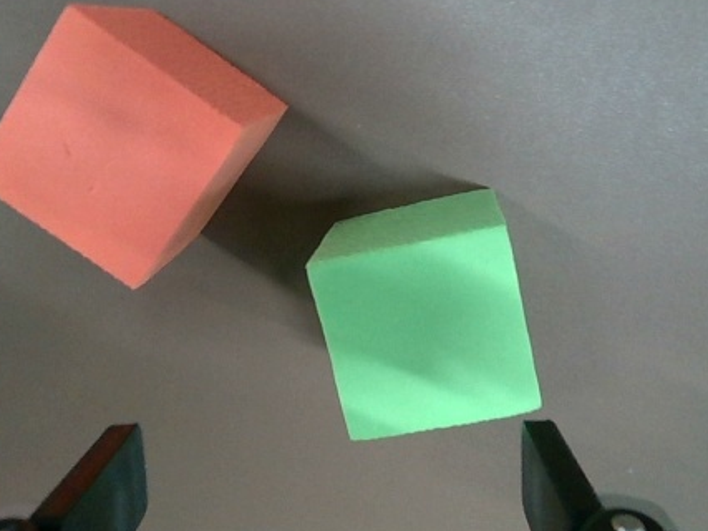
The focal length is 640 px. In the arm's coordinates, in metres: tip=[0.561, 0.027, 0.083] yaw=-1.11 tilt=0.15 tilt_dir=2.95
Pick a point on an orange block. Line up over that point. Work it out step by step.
Orange block: at (125, 141)
Where the gripper would land: (348, 371)
Offset right in the image ~ -0.061 m
Offset up in the image ~ 0.070 m
Image right, in the arm's axes = (cos(yaw), sin(yaw)) = (cos(-1.11), sin(-1.11)) = (0.445, -0.896)
Image up, in the arm's axes = (-sin(yaw), cos(yaw)) = (0.896, 0.445)
Move = offset right * image right + offset up * image up = -0.061 * (0.445, -0.896) + 0.070 * (0.896, 0.445) = (0.036, 0.086) m
Target = tip + move = (0.561, 0.027) + (0.036, 0.086) = (0.597, 0.113) m
Length of the move = sqrt(0.036**2 + 0.086**2) = 0.093 m
Lined up before moving (within 0.02 m)? 0.093 >= 0.02, so no
